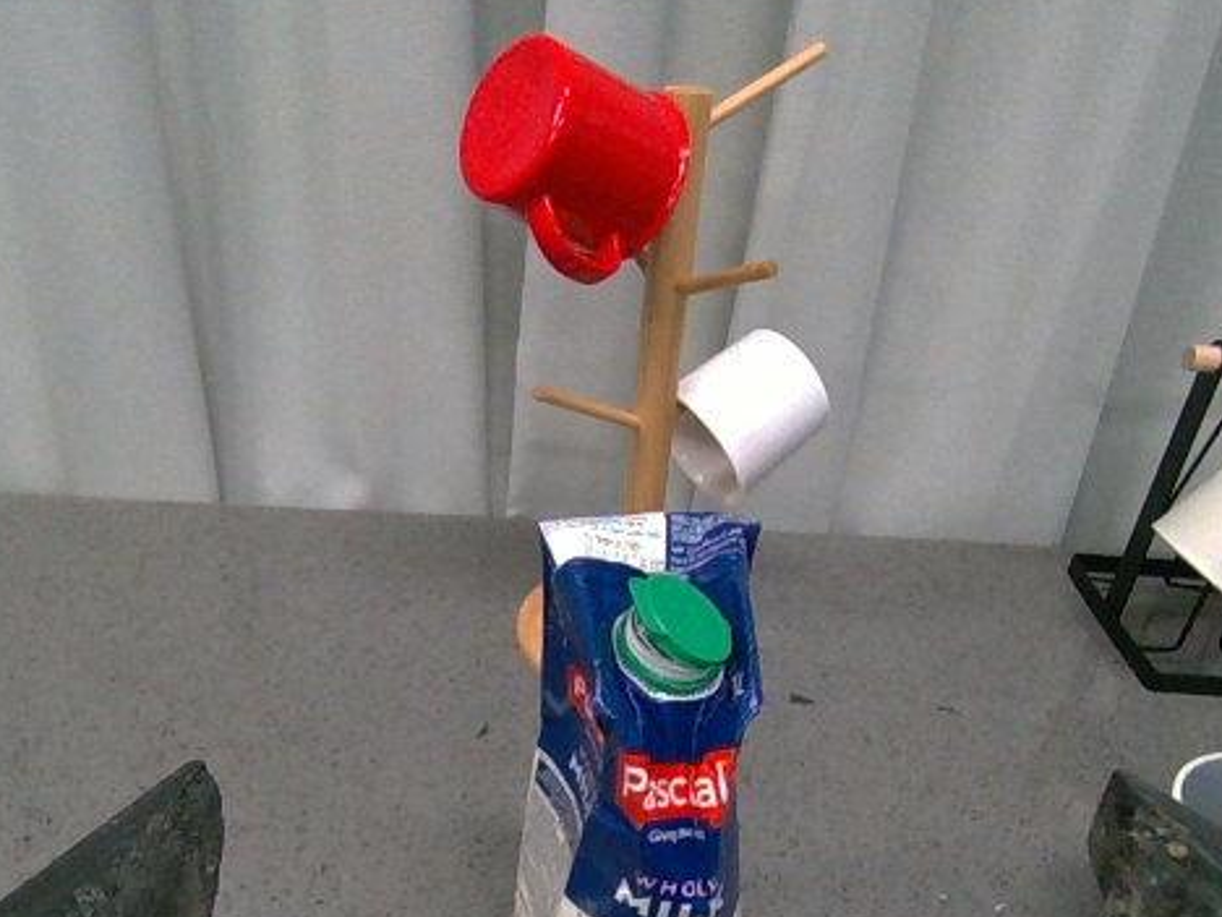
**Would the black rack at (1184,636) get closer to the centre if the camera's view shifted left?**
No.

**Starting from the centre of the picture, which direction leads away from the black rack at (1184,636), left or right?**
Left.

